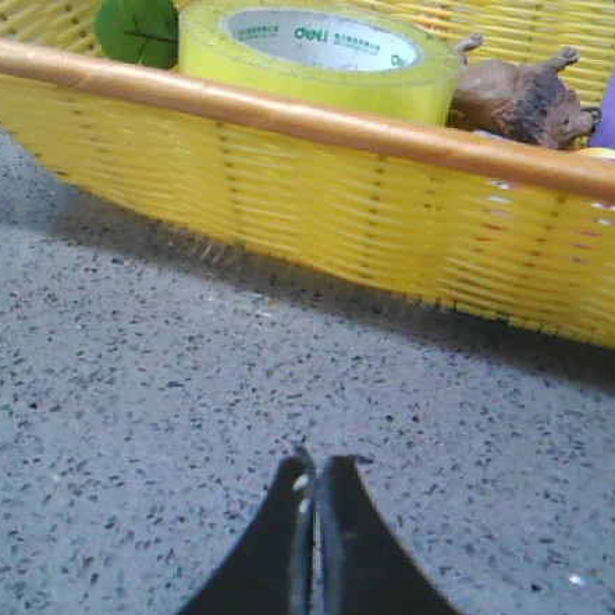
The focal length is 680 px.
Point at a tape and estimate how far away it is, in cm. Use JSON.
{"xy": [342, 56], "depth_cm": 30.6}
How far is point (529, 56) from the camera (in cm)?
39.2
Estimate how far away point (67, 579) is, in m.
0.145
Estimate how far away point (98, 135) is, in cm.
20.5
